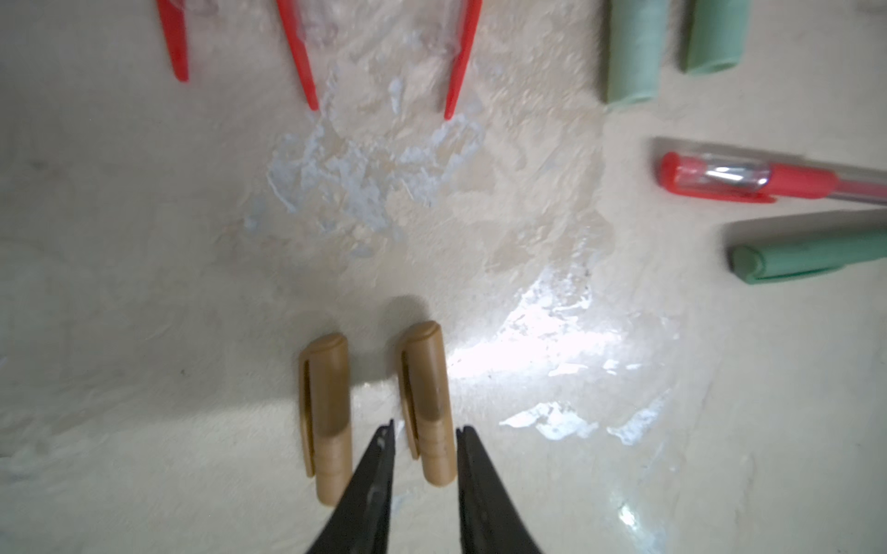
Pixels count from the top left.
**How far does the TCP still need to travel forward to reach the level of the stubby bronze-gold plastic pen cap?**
Approximately 1.5cm.

